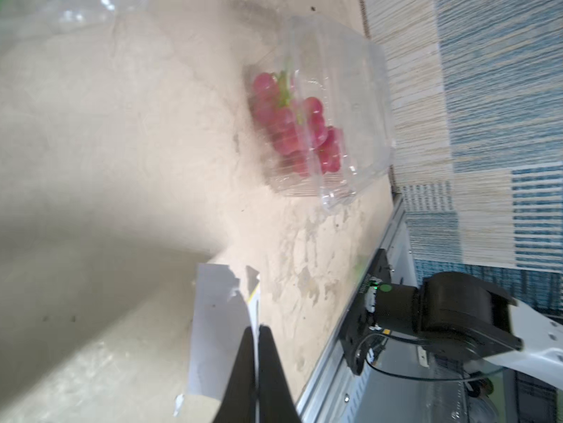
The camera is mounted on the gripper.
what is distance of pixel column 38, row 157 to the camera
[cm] 9.2 centimetres
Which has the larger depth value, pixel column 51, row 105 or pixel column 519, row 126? Pixel column 519, row 126
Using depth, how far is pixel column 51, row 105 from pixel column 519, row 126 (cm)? 63.1 centimetres
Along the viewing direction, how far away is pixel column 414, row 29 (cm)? 46.4 centimetres
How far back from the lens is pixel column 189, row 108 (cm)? 15.2 centimetres
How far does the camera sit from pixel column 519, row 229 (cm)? 51.2 centimetres
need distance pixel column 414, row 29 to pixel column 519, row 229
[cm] 41.9 centimetres
